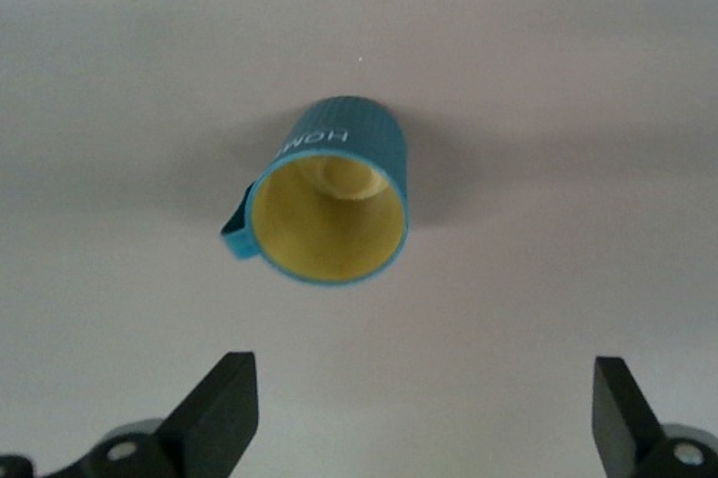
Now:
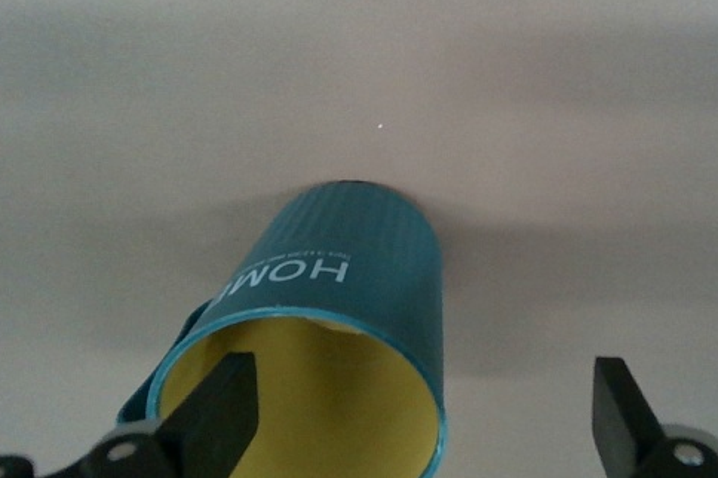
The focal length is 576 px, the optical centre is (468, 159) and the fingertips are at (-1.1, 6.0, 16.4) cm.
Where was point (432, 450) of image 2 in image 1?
[399, 234]
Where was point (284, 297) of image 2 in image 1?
[315, 147]
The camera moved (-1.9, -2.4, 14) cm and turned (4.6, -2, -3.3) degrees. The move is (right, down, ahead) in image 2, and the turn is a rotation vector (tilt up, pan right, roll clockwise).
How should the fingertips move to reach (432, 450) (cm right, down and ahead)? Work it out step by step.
Match in image 1: (399, 234)
Lens distortion: small
Corrected for the turn = (399, 234) rotated by (-4.6, 2, 3.3) degrees = (413, 278)
Shift in y = 278 − 450 = -172 px
Pixels from centre = 278 − 159 = 119 px
Depth = (focal length × move down − pixels from centre × move ahead) / shift = (576 × (-2.4) − 119 × 14) / (-172) = (-1382.4 − 1666) / (-172) = -3048.4 / (-172) = 17.7 cm
Right of the camera = (x − centre x) × depth / focal length = (432 − 468) × 17.7 / 576 = -1.1 cm
Down from the camera = (y − centre y) × depth / focal length = (450 − 159) × 17.7 / 576 = 8.9 cm
Offset = (right, down, depth) − fingertips = (-1.1, 8.9, 17.7) − (-1.1, 6.0, 16.4) = (0.0, 2.9, 1.3) cm
If I closed now, would that point be between the fingertips? no
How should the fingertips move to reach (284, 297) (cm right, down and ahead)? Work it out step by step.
Match in image 1: (315, 147)
Lens distortion: small
Corrected for the turn = (315, 147) rotated by (-4.6, 2, 3.3) degrees = (336, 185)
Shift in y = 185 − 297 = -112 px
Pixels from centre = 185 − 159 = 26 px
Depth = (focal length × move down − pixels from centre × move ahead) / shift = (576 × (-2.4) − 26 × 14) / (-112) = (-1382.4 − 364) / (-112) = -1746.4 / (-112) = 15.6 cm
Right of the camera = (x − centre x) × depth / focal length = (284 − 468) × 15.6 / 576 = -5.0 cm
Down from the camera = (y − centre y) × depth / focal length = (297 − 159) × 15.6 / 576 = 3.7 cm
Offset = (right, down, depth) − fingertips = (-5.0, 3.7, 15.6) − (-1.1, 6.0, 16.4) = (-3.9, -2.3, -0.8) cm
If I closed now, would that point be between the fingertips? no
